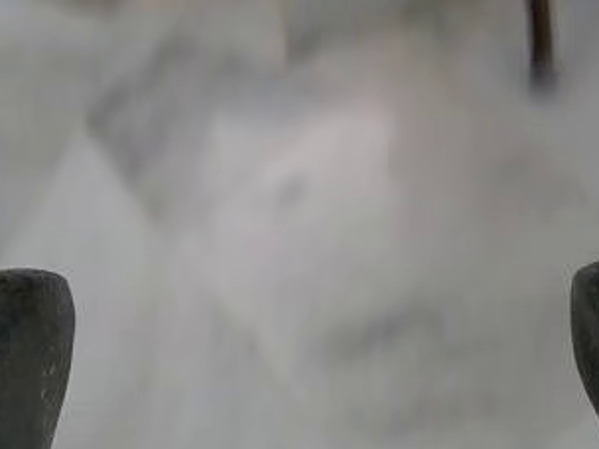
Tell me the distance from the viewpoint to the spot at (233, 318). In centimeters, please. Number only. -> 79.8
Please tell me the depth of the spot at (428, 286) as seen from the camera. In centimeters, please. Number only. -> 75.0
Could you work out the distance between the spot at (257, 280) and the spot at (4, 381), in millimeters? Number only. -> 733
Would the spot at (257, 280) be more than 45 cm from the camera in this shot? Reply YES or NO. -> YES
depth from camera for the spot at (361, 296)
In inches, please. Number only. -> 30.2
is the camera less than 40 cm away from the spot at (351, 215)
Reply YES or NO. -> NO
